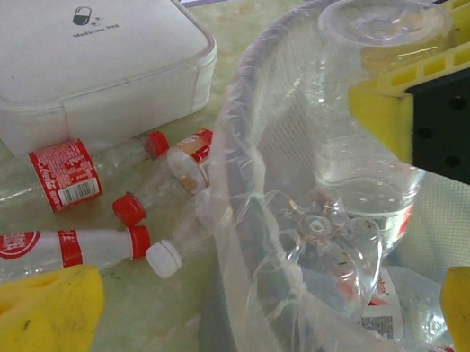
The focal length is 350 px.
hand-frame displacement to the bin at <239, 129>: 11 millimeters left, 22 millimeters up, 36 millimeters forward
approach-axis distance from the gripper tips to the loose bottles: 197 millimeters
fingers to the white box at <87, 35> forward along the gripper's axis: 333 millimeters
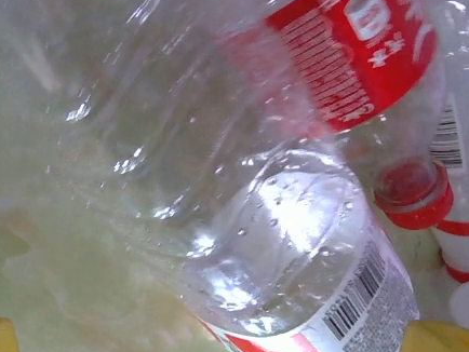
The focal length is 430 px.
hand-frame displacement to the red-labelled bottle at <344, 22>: 36 millimeters right, 55 millimeters up, 51 millimeters forward
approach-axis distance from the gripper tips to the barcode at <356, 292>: 20 millimeters
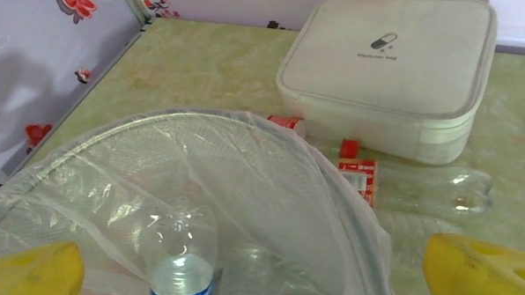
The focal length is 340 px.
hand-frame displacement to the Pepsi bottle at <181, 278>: 54 millimeters left, 165 millimeters down, 132 millimeters forward
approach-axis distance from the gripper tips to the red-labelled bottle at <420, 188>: 286 millimeters
